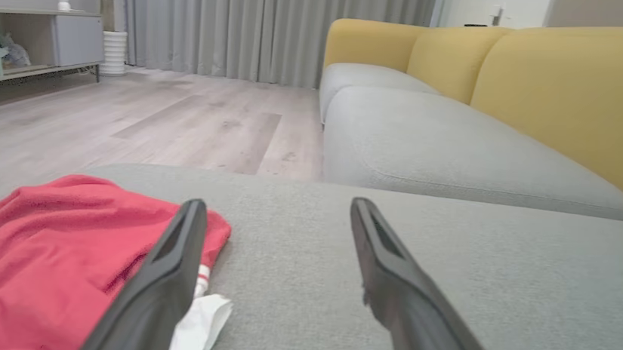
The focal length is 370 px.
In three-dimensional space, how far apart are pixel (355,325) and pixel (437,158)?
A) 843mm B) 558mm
B
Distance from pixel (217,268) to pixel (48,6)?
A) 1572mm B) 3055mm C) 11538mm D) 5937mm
B
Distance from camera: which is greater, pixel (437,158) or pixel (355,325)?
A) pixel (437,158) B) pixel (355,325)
A
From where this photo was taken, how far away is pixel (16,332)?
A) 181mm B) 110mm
A
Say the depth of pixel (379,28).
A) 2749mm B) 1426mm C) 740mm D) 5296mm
A
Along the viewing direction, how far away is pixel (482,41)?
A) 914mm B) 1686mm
B
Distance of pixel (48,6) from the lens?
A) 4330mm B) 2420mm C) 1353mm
B
